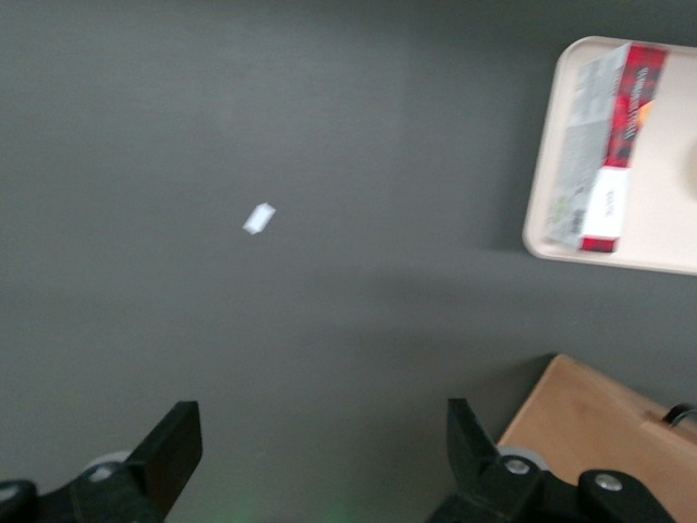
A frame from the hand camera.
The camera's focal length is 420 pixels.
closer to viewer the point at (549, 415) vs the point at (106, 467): the point at (106, 467)
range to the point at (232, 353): 23.1 in
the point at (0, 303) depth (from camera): 22.5 in
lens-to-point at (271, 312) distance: 22.6 in
